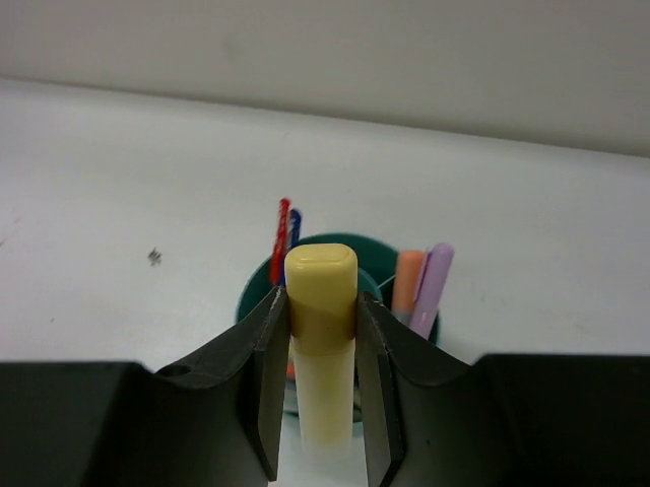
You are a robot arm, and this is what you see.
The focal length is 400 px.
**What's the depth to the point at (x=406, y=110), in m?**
roughly 0.513 m

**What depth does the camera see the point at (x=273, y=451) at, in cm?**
roughly 10.5 cm

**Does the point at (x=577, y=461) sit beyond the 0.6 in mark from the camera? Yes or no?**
yes

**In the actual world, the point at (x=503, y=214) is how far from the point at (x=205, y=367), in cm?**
roughly 42.9 cm

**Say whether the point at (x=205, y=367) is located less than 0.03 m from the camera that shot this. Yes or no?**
no

